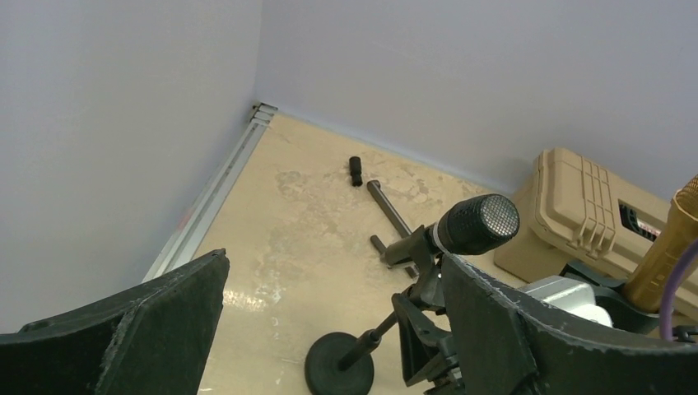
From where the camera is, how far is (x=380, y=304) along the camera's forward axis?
63.9 centimetres

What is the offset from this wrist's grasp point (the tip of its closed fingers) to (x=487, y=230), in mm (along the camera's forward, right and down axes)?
(100, 102, -4)

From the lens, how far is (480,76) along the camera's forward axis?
75.0 centimetres

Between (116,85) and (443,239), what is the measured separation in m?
0.374

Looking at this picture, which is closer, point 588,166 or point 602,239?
point 602,239

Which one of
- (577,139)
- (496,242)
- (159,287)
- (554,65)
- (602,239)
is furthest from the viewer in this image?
(577,139)

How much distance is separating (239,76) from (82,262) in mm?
464

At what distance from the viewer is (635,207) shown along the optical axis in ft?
2.206

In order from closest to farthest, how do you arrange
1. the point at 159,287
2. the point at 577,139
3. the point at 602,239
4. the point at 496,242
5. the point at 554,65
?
the point at 159,287
the point at 496,242
the point at 602,239
the point at 554,65
the point at 577,139

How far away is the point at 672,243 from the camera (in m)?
0.292

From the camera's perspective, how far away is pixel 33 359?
56 mm

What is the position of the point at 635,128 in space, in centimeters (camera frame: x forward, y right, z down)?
(76.9, 61.9, -15.8)

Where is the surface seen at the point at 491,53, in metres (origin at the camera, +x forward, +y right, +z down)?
(0.712, 0.278, -0.297)

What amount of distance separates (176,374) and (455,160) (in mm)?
887

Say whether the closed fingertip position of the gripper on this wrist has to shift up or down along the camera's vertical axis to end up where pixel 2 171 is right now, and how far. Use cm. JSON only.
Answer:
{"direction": "up", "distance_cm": 4.8}

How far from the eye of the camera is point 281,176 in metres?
0.753

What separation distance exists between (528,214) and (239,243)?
54.8 centimetres

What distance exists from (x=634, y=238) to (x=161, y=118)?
78.9cm

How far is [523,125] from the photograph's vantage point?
2.658ft

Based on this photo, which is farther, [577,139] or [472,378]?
[577,139]

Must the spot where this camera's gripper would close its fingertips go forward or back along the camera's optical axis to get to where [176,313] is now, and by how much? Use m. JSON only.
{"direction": "back", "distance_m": 0.047}

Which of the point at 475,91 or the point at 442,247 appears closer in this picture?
the point at 442,247

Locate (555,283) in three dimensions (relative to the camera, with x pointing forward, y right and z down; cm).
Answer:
(20.7, 11.8, 4.9)

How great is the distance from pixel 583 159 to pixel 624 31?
0.241m

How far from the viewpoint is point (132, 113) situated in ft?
1.381

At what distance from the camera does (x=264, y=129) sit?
2.721 ft

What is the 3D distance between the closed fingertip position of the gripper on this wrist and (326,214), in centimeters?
58.1
